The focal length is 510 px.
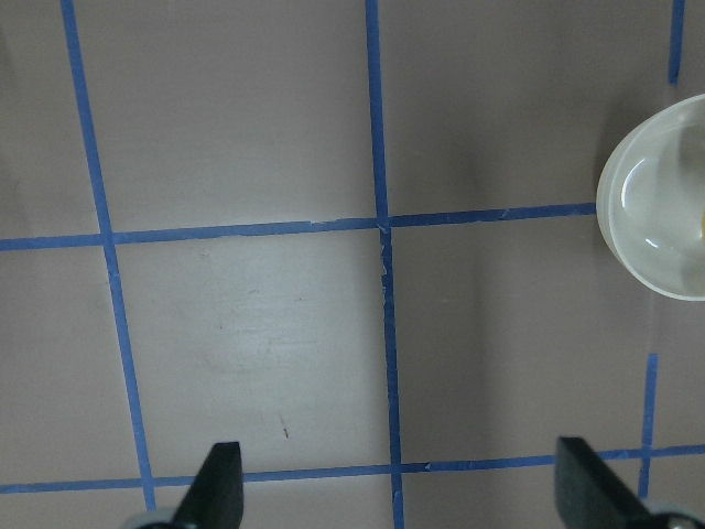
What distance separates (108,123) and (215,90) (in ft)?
0.31

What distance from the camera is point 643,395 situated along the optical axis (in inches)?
18.90

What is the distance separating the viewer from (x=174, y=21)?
0.41 metres

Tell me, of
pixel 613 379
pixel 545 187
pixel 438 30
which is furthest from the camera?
pixel 613 379

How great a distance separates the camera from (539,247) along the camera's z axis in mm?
449

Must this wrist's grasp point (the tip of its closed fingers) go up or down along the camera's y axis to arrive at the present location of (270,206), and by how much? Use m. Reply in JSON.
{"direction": "up", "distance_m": 0.109}

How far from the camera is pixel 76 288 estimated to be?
0.45 m

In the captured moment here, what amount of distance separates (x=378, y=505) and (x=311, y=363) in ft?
0.53

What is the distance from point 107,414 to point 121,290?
0.408 feet

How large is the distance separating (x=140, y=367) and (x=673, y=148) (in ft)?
1.67

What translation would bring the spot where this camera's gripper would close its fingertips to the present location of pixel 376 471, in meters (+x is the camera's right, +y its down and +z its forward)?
(0.008, 0.141, 0.335)

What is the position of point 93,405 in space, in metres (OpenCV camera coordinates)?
(-0.246, 0.130, 0.479)

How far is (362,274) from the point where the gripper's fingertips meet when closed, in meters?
0.30

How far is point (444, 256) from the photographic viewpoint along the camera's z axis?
0.45 meters

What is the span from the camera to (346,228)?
444 mm

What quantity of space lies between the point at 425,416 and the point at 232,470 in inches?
14.71

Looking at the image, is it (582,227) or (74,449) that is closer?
(582,227)

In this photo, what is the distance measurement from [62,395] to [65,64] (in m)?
0.29

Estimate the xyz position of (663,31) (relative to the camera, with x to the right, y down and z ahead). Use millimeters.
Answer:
(249, -190, 410)

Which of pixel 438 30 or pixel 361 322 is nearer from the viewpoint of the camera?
pixel 438 30

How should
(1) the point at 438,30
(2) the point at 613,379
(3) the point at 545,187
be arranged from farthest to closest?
(2) the point at 613,379
(3) the point at 545,187
(1) the point at 438,30

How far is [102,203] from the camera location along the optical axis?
0.44m

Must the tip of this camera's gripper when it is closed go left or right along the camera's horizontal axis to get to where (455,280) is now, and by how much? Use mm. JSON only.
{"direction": "right", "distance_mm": 77}

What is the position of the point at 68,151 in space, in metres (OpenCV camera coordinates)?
(-0.241, -0.097, 0.428)

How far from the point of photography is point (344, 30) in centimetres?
40.9

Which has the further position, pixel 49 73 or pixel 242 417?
pixel 242 417

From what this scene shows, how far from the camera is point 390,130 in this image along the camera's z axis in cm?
42.6
